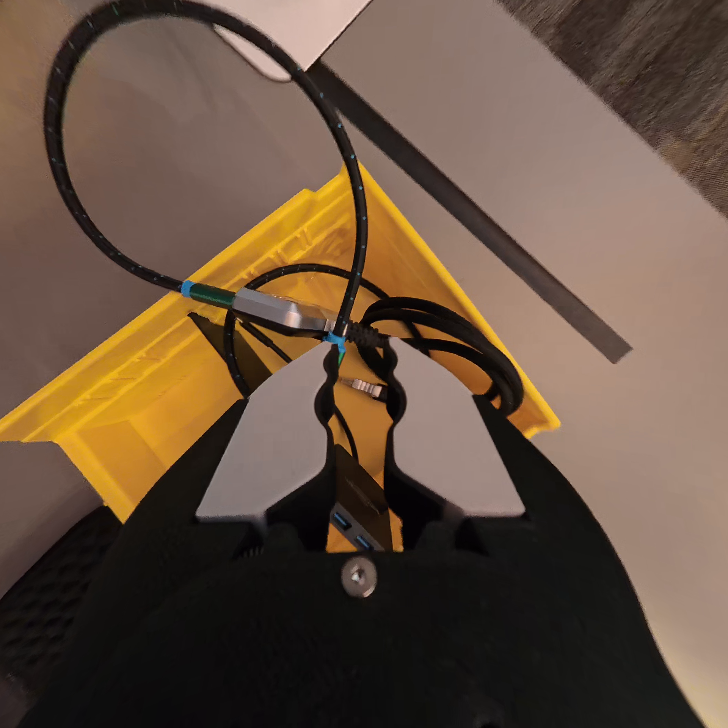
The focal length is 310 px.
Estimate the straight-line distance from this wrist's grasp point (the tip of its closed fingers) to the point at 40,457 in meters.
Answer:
0.34

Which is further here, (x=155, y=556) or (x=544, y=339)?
(x=544, y=339)

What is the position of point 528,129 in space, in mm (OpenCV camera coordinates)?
(158, -225, 293)

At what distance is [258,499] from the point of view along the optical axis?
0.217 feet

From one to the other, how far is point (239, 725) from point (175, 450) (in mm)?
293

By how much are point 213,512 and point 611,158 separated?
16.67 inches

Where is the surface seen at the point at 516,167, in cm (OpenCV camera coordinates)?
(14.7, -18.8, 29.3)

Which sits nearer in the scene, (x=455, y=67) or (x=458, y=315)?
(x=458, y=315)

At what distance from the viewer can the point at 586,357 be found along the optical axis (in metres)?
0.29

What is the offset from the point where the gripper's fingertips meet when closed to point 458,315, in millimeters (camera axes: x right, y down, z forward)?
(59, -23, 40)

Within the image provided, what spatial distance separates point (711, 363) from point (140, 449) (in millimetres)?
544

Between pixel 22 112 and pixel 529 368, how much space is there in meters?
0.53

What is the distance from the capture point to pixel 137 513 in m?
0.06

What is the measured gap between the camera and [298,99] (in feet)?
0.94

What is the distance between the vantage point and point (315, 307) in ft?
0.59

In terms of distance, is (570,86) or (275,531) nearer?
(275,531)

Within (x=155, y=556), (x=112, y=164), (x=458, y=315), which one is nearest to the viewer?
(x=155, y=556)

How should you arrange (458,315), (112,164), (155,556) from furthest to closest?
(112,164)
(458,315)
(155,556)

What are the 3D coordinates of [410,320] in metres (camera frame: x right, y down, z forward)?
(0.028, -0.026, 0.186)

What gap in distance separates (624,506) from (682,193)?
30.9 centimetres

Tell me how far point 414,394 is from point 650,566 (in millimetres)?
382

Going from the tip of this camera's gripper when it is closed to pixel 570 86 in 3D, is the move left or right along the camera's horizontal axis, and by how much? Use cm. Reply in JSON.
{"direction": "right", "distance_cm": 20.0}

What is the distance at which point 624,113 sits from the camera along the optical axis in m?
1.02

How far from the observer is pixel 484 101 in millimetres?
292

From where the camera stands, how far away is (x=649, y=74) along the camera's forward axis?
1026 mm

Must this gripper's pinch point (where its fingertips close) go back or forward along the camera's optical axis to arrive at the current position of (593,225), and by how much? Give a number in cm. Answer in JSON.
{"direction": "forward", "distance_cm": 15.0}

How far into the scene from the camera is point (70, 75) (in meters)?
0.15
